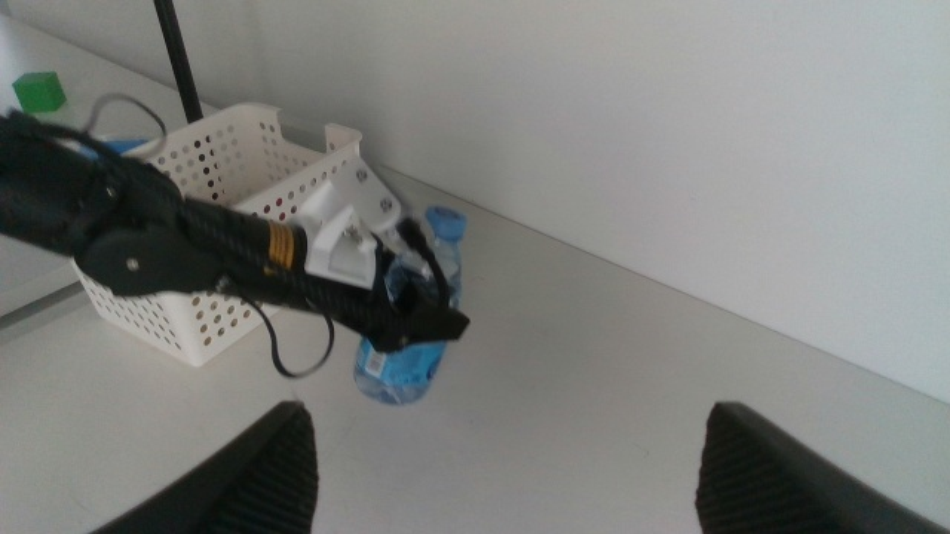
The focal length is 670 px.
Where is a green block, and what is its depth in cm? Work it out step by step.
Pixel: (37, 88)
Edge pixels: (38, 74), (40, 112)
Span in the image = sqrt((40 - 38)^2 + (112 - 74)^2) = 38 px
Physical span ≈ 6.0 cm
Depth = focal length * physical span / span in the image = 670 * 6.0 / 38 = 105.8 cm
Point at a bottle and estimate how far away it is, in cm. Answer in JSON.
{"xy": [394, 376], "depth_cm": 49.8}
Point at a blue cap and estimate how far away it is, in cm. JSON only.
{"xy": [447, 221], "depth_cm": 48.6}
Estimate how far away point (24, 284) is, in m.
0.714
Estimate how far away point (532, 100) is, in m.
0.705
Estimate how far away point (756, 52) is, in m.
0.539
